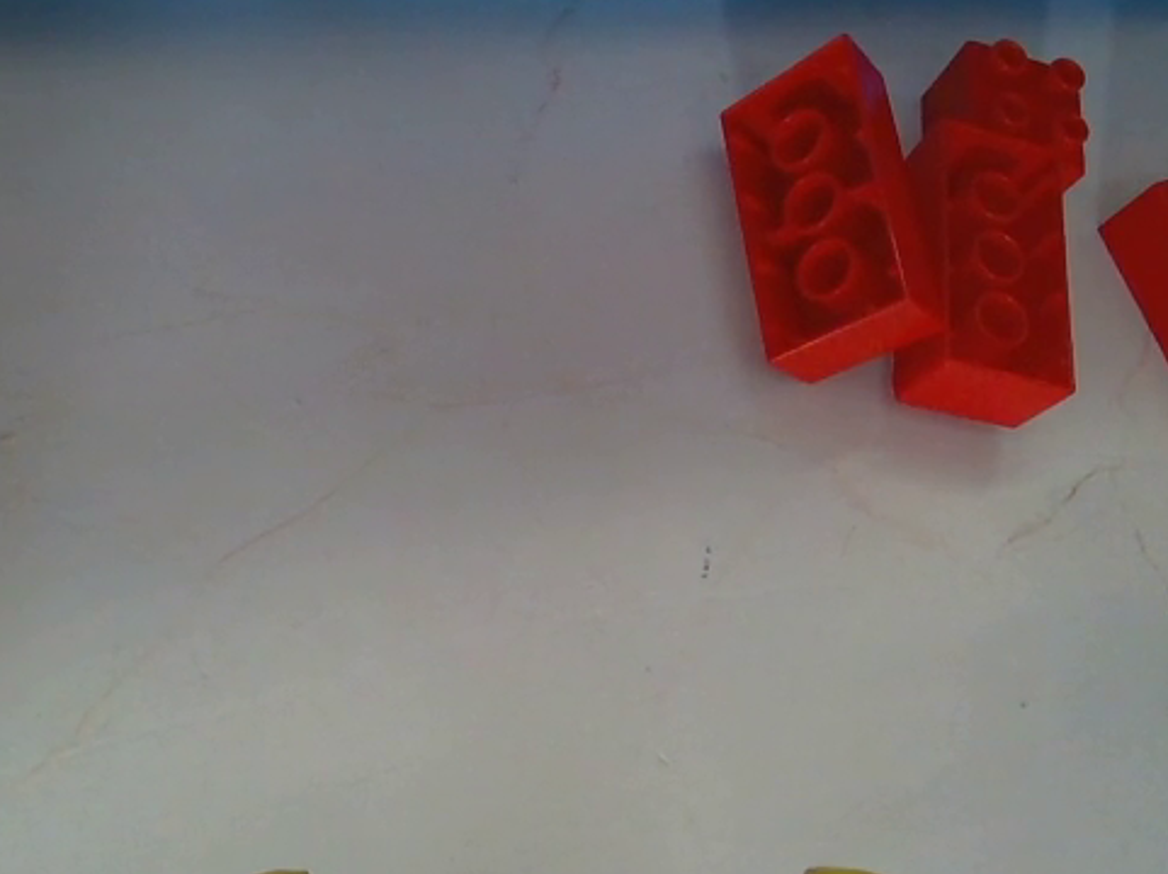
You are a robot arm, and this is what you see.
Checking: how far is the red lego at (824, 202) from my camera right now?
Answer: 8.0 inches
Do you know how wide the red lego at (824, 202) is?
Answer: 1.3 inches
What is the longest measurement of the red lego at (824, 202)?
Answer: 2.6 inches
